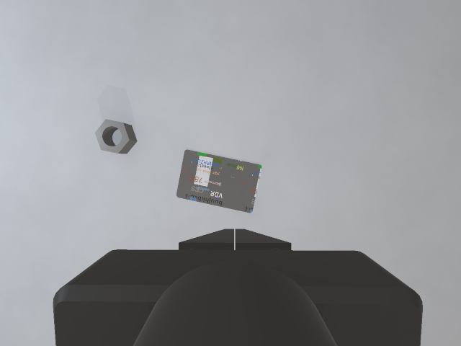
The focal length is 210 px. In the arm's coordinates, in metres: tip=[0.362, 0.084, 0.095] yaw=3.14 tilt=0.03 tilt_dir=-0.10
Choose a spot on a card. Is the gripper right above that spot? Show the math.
Card: pixel (218, 181)
Spot straight below the gripper: (237, 204)
Offset right in the image ≈ -0.020 m
Offset up in the image ≈ 0.025 m
Image right, in the arm's axes = (cos(yaw), sin(yaw)) = (cos(3.14), sin(3.14)) = (-1.000, 0.002)
Image up, in the arm's axes = (-sin(yaw), cos(yaw)) = (-0.002, -1.000)
Move = offset right × image right + offset up × image up = -0.020 × (-1.000, 0.002) + 0.025 × (-0.002, -1.000) = (0.020, -0.025) m
Target = tip + move = (0.362, 0.084) + (0.020, -0.025) = (0.382, 0.059) m
Distance to move = √(0.020² + (-0.025)²) = 0.032 m
Lined up (within 0.02 m)? 0.032 ≥ 0.02, so no
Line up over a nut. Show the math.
Nut: pixel (108, 133)
Spot straight below the gripper: (237, 204)
Offset right in the image ≈ -0.137 m
Offset up in the image ≈ 0.077 m
Image right, in the arm's axes = (cos(yaw), sin(yaw)) = (cos(3.14), sin(3.14)) = (-1.000, 0.002)
Image up, in the arm's axes = (-sin(yaw), cos(yaw)) = (-0.002, -1.000)
Move = offset right × image right + offset up × image up = -0.137 × (-1.000, 0.002) + 0.077 × (-0.002, -1.000) = (0.137, -0.077) m
Target = tip + move = (0.362, 0.084) + (0.137, -0.077) = (0.499, 0.007) m
Distance to move = √(0.137² + (-0.077)²) = 0.157 m
Lined up before moving (within 0.02 m)? 0.157 ≥ 0.02, so no
